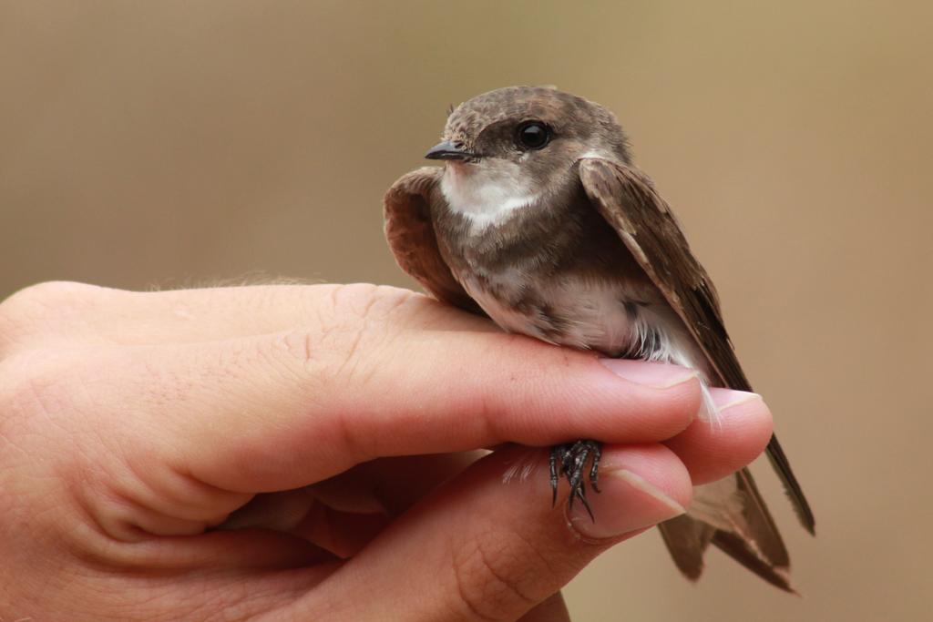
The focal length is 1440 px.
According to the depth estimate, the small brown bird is 9.7 inches from the camera.
